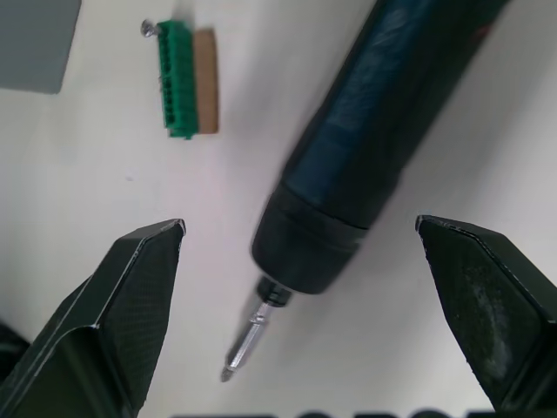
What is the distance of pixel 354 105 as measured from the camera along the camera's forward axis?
4.22 inches

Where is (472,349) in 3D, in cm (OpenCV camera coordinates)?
(4.4, 3.3, 7.6)

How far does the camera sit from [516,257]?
0.068 meters

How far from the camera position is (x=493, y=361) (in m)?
0.069

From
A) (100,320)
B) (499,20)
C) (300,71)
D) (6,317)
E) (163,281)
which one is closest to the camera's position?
(100,320)

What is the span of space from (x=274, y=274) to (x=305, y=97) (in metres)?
0.072

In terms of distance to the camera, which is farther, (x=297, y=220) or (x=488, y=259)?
(x=297, y=220)

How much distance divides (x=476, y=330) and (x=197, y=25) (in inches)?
6.13

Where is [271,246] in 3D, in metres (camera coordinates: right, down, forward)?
(-0.003, 0.015, 0.125)

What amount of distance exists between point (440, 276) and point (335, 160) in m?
0.046

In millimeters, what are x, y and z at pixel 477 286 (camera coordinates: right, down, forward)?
(43, 18, 73)

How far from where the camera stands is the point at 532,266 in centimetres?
6.6

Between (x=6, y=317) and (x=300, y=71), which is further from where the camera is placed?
(x=6, y=317)

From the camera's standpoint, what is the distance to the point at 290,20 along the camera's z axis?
0.136 meters

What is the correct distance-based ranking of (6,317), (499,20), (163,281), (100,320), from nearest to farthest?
(100,320), (163,281), (499,20), (6,317)

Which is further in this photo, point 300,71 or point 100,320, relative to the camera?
point 300,71

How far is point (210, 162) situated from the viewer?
0.162 m

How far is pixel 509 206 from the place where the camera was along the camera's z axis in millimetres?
115

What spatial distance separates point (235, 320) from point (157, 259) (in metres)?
0.096

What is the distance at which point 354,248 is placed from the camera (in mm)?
122

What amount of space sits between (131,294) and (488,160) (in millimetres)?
116

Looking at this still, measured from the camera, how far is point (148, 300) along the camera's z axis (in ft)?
0.239

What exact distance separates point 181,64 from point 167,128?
0.032m
